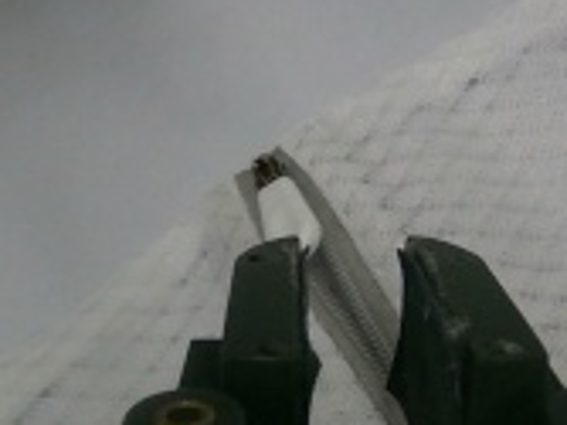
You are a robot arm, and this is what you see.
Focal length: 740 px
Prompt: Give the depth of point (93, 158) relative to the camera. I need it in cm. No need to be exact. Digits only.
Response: 18

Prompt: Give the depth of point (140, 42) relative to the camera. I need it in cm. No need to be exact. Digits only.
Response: 20

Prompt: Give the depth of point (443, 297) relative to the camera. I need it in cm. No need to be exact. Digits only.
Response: 8

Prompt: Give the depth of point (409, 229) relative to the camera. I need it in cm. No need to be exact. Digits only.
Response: 15

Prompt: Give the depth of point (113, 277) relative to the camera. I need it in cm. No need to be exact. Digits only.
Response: 16

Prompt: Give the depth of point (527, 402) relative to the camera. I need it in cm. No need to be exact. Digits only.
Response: 7

